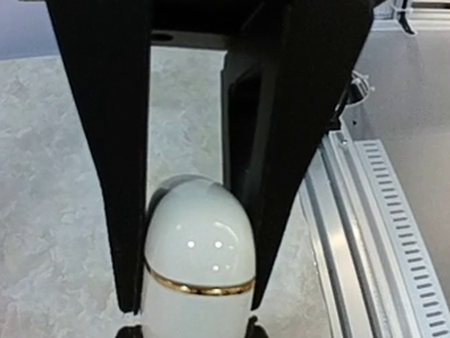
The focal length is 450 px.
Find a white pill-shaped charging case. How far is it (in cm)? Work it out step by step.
Location: (200, 245)
Edge pixels: (144, 280), (254, 286)
Size in pixels = √((254 − 144)² + (286 − 280)²) = 110 px
Real size ≈ 2.2 cm
Depth = focal length × real size / size in pixels = 450 × 2.2 / 110 = 9.0 cm
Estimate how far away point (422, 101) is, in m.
0.617
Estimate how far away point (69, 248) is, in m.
0.467
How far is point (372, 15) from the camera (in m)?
0.089
